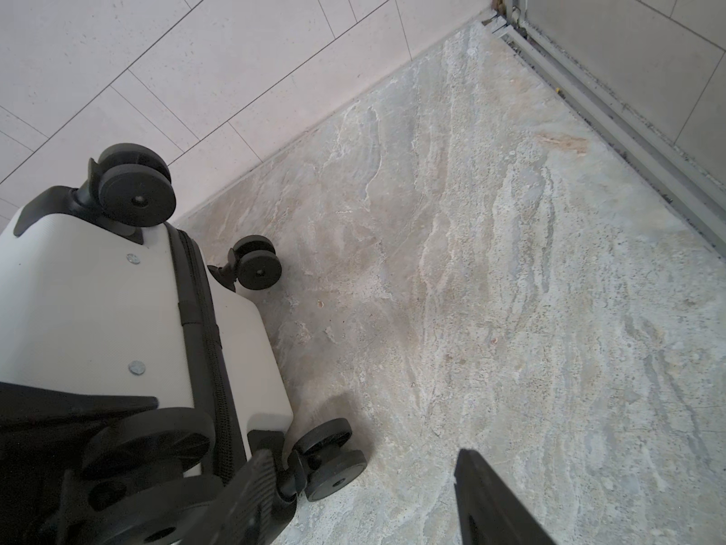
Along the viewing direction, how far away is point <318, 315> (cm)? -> 37.2 cm
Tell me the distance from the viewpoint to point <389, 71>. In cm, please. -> 52.5 cm
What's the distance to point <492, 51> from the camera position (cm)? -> 42.3 cm
